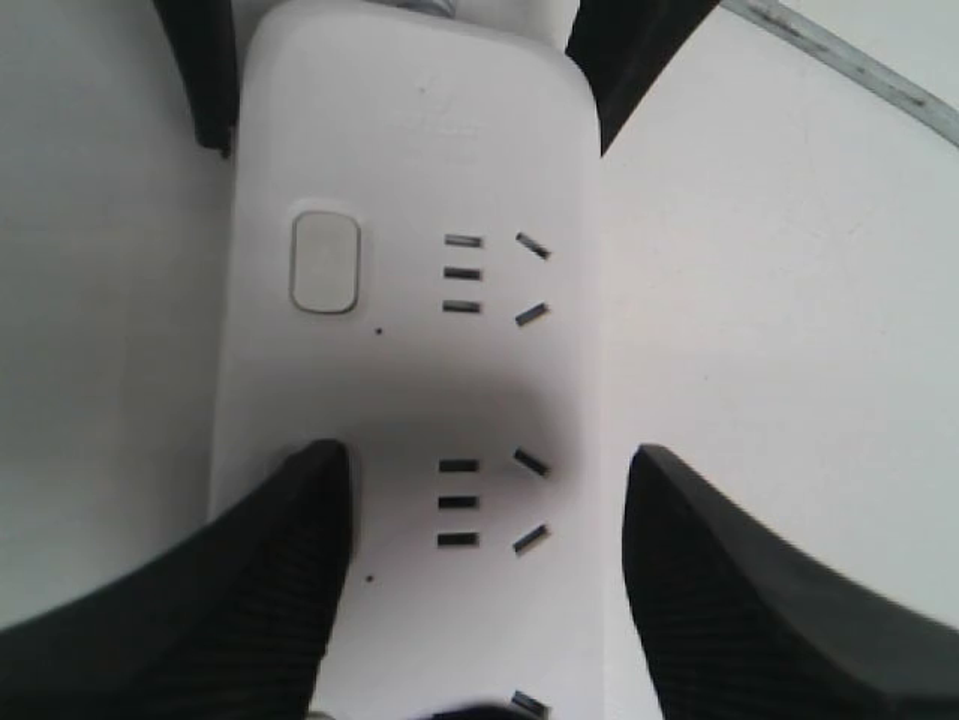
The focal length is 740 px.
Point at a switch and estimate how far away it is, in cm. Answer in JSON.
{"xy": [324, 236], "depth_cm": 12.9}
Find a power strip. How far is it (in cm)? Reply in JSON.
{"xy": [411, 303], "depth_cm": 13.3}
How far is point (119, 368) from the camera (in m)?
0.141
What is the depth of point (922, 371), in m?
0.214
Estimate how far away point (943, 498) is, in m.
0.214
